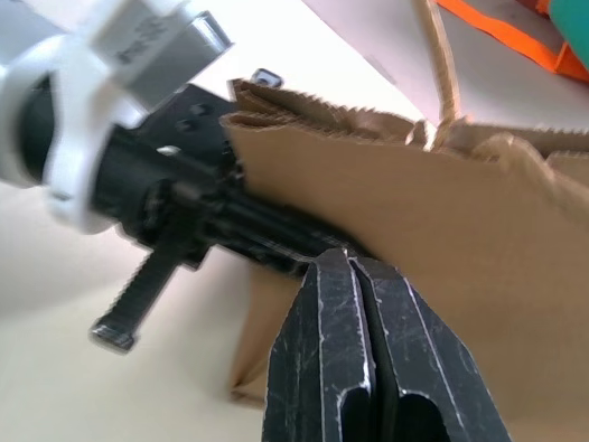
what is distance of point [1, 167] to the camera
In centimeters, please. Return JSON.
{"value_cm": 16.2}
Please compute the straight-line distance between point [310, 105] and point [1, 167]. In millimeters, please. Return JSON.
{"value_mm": 116}
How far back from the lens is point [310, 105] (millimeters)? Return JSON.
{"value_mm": 132}
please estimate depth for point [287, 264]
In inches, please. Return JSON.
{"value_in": 5.8}
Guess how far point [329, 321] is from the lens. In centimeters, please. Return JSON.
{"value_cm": 6.7}
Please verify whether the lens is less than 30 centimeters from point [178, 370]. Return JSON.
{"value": true}
